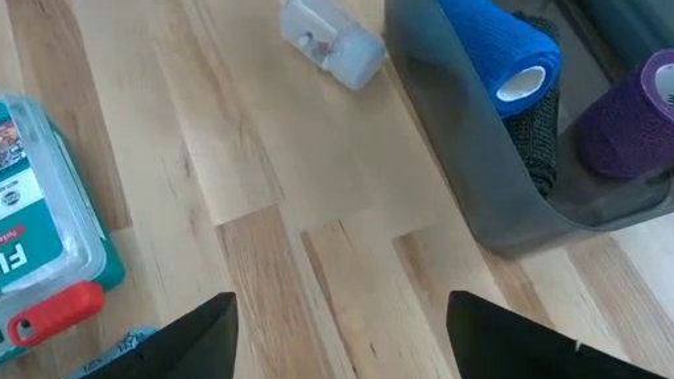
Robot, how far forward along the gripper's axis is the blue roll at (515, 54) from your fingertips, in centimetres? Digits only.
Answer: 10.8
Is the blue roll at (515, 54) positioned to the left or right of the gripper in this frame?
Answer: right
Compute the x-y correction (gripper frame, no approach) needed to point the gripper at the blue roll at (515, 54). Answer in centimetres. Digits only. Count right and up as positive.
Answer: 7.8, 6.4
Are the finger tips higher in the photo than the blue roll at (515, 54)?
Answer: Nope.
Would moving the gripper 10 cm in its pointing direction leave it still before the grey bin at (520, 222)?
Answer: Nope.
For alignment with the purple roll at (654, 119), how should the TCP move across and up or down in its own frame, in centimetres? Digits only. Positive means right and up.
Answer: 15.2, 3.6
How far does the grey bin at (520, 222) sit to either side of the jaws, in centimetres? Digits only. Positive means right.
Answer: 8.1
